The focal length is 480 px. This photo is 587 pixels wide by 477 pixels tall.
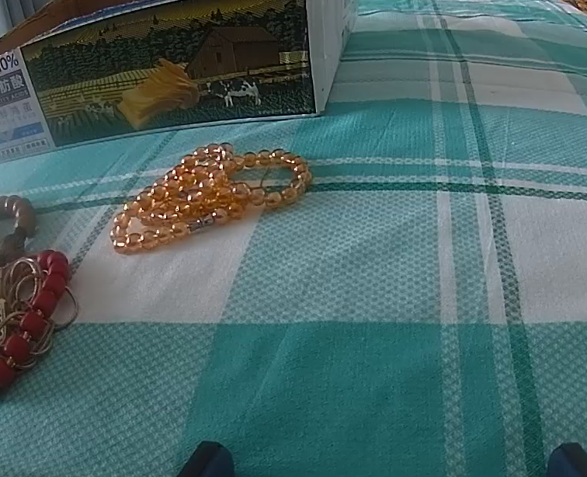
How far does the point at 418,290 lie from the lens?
0.16 metres

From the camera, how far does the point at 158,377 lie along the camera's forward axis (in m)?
0.14

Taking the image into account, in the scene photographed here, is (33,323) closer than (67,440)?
No

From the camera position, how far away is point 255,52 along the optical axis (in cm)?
25.0

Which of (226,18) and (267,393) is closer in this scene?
(267,393)

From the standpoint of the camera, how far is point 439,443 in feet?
0.37

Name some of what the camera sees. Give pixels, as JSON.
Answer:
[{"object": "red bracelet", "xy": [6, 342]}, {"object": "amber string", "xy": [213, 202]}]

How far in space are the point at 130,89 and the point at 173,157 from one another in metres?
0.06

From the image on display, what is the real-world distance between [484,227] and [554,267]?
0.03m

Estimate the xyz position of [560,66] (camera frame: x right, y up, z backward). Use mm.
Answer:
(203, 147, -322)

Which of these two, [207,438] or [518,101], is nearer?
[207,438]

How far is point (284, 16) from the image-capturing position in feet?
0.77

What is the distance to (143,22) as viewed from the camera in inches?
9.53

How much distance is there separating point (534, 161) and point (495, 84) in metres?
0.11

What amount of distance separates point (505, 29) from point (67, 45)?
0.39m

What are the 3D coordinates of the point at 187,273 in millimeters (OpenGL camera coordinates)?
(-41, -13, -180)

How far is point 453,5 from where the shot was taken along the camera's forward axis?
0.50m

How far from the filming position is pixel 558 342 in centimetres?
12.9
